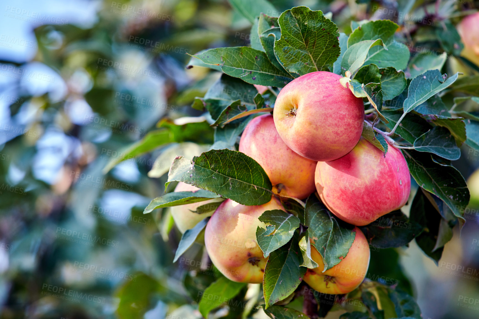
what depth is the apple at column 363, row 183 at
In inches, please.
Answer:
It's 14.5 inches away.
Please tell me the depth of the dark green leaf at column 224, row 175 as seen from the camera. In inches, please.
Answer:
15.1 inches, roughly.
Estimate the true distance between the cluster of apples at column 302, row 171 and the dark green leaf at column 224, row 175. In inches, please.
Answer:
Roughly 2.4 inches in a straight line.
